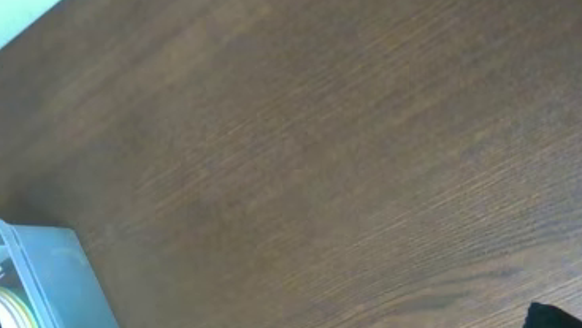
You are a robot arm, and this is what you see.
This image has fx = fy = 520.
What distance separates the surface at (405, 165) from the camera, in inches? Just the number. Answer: 15.9
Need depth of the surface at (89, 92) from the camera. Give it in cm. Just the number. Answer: 48.9
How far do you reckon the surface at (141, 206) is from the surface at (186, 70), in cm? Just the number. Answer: 13.1
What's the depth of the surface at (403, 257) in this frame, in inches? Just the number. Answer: 15.7
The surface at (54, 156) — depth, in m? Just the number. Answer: 0.495
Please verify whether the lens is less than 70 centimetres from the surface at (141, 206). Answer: Yes
